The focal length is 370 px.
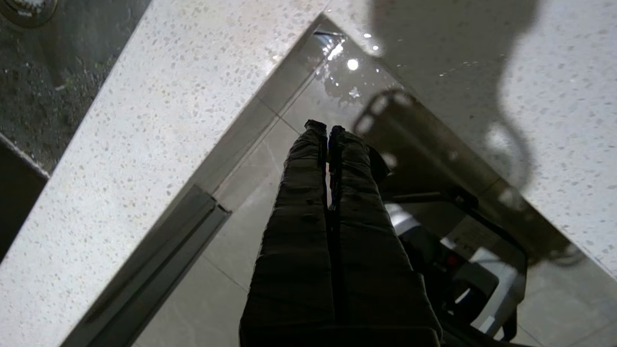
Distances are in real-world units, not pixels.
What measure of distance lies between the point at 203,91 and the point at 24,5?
430mm

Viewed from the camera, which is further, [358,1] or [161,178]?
[161,178]

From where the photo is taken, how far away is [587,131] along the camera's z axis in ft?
0.798

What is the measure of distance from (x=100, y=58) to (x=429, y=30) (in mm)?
467

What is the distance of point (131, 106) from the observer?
0.287 meters

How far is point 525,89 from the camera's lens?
24.1 cm

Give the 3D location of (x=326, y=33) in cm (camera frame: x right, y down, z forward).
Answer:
(1.2, -9.6, 25.4)

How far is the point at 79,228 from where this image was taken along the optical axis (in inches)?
13.13

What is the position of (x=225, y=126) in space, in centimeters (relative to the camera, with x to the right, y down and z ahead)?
(-6.3, -3.6, 28.0)

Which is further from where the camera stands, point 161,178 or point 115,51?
point 115,51

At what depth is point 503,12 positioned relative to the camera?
229mm

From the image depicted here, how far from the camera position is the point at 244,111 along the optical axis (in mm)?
276

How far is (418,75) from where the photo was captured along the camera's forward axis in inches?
9.78

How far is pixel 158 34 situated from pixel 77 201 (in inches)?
6.77

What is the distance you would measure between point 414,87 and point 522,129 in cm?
7.5

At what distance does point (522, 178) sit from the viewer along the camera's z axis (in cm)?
26.0

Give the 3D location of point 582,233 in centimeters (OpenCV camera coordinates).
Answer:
(18.9, 4.1, 26.6)

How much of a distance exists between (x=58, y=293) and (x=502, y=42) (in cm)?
45.0

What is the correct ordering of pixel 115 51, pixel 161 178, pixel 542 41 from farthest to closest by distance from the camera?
pixel 115 51
pixel 161 178
pixel 542 41

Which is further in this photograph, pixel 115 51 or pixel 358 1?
pixel 115 51

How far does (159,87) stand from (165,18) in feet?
0.164

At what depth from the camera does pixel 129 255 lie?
33.2 centimetres

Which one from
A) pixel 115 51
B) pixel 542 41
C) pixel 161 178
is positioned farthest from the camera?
pixel 115 51
